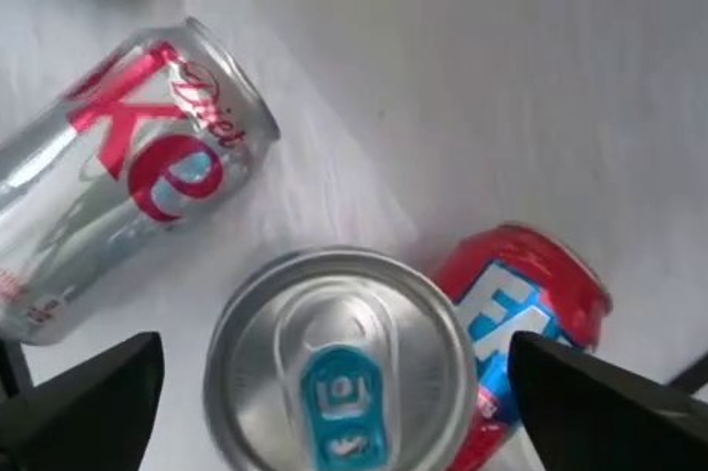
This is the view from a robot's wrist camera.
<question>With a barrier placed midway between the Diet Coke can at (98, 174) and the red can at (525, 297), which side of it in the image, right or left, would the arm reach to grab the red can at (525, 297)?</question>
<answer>Right.</answer>
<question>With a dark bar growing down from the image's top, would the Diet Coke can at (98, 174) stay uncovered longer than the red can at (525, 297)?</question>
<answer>No.</answer>
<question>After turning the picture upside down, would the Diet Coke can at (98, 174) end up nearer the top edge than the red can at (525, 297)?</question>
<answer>No.</answer>
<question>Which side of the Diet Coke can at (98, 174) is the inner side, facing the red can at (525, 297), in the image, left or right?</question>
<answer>Right.</answer>
